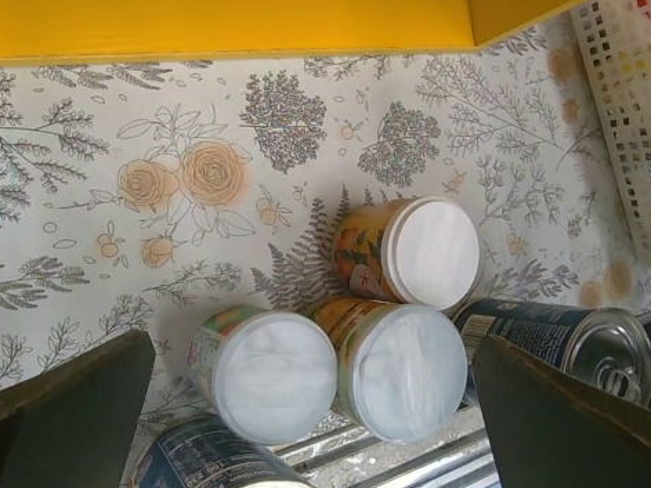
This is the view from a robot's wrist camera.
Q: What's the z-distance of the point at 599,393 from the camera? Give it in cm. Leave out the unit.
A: 9.7
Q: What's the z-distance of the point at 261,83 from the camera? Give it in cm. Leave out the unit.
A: 34.2
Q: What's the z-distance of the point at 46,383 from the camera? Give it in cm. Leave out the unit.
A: 10.1
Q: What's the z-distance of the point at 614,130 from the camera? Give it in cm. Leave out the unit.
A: 46.7
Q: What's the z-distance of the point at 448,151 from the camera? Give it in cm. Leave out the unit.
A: 40.9
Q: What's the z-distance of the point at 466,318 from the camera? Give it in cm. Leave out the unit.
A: 39.3
